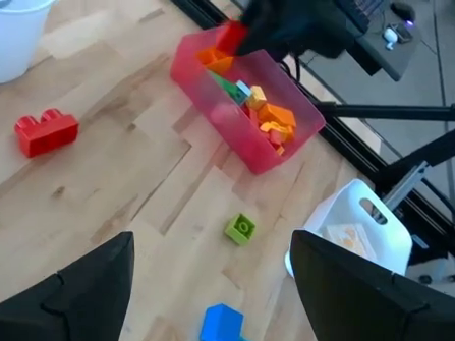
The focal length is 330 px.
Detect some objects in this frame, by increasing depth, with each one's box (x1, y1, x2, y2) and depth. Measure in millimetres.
- green toy block: [225, 214, 255, 246]; 445 mm
- pink plastic bin: [171, 29, 325, 174]; 518 mm
- white plastic basket: [285, 179, 412, 277]; 531 mm
- green toy block: [209, 71, 248, 105]; 570 mm
- orange toy block: [258, 103, 296, 129]; 593 mm

